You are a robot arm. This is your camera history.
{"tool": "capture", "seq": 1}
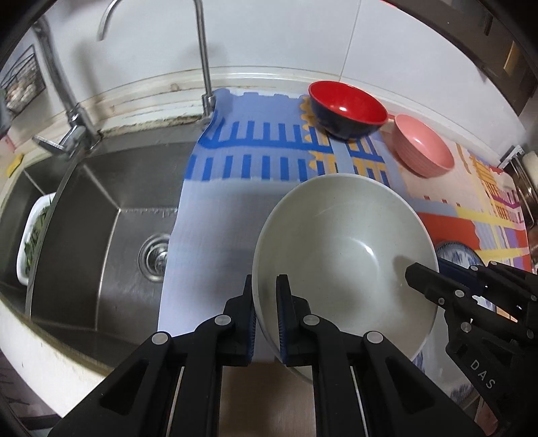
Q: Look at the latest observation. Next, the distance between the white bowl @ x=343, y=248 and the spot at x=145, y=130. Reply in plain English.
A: The Euclidean distance from the white bowl @ x=343, y=248 to the spot at x=145, y=130 measures 37.2 centimeters.
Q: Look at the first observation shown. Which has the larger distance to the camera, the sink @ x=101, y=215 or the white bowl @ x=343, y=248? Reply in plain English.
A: Ranking the sink @ x=101, y=215 and the white bowl @ x=343, y=248 by depth, the farther comes out as the sink.
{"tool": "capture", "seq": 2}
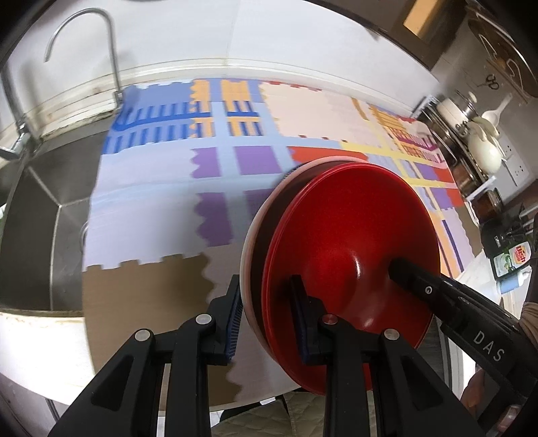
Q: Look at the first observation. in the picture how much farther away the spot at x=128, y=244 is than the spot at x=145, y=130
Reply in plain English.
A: Along the optical axis, the spot at x=128, y=244 is offset behind the spot at x=145, y=130 by 10.5 centimeters.
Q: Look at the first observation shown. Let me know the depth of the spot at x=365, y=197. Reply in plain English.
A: Seen from the camera, the spot at x=365, y=197 lies at a depth of 14.0 centimeters.
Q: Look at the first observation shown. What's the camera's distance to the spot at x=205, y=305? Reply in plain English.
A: The estimated depth of the spot at x=205, y=305 from the camera is 17.2 centimeters.
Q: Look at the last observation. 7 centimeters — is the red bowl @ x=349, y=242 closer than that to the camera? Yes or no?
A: no
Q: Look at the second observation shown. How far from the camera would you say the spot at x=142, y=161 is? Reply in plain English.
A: The spot at x=142, y=161 appears at a camera distance of 24.7 centimeters.
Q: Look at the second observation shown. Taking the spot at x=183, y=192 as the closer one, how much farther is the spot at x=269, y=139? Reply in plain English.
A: The camera's distance to the spot at x=269, y=139 is greater than its distance to the spot at x=183, y=192 by 7.8 centimeters.
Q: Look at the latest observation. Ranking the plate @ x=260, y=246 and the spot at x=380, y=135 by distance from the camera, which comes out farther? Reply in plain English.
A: Comparing how far the plate @ x=260, y=246 and the spot at x=380, y=135 are from the camera, the farther is the spot at x=380, y=135.
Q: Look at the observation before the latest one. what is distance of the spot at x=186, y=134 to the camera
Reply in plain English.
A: In camera coordinates, the spot at x=186, y=134 has a depth of 29.5 centimeters.
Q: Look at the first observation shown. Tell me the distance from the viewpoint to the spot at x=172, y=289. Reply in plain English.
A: The range from the camera to the spot at x=172, y=289 is 17.8 centimeters.
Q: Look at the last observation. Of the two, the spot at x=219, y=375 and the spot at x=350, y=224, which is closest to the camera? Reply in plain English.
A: Measured from the camera, the closer of the spot at x=219, y=375 and the spot at x=350, y=224 is the spot at x=350, y=224.
